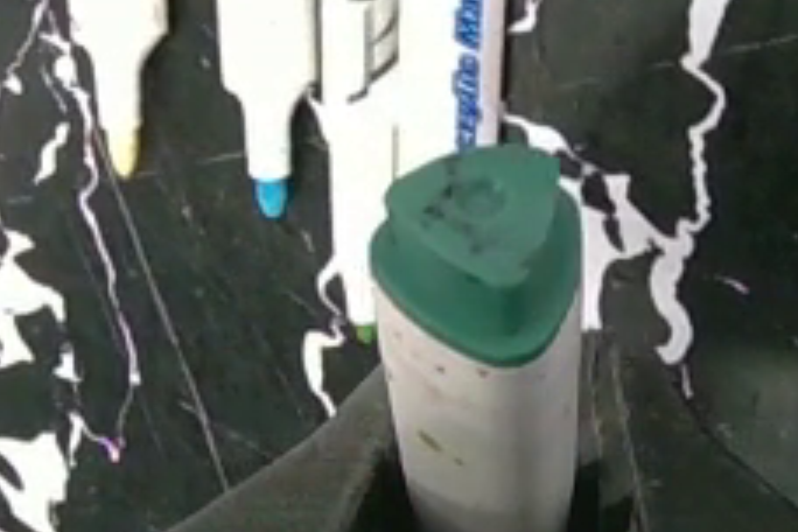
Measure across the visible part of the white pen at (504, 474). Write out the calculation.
Real size: about 1.2 cm
Endpoints: (404, 474), (572, 474)
Size in pixels = 572 - 404 = 168 px
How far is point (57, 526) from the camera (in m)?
0.233
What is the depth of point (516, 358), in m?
0.087
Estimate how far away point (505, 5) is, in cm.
17.0
